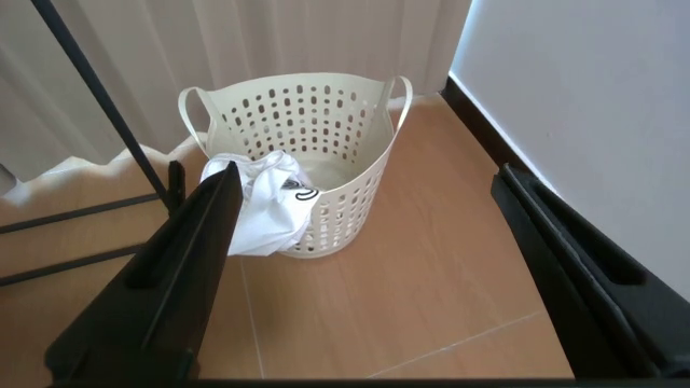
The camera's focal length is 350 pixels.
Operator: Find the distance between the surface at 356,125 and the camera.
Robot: 936 millimeters
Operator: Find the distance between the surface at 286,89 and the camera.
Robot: 890 millimeters
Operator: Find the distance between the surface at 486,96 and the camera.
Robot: 1135 millimeters
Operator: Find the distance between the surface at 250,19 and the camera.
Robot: 906 millimeters
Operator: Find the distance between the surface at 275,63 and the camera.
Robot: 1005 millimeters
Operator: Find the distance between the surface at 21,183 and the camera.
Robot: 1008 millimeters
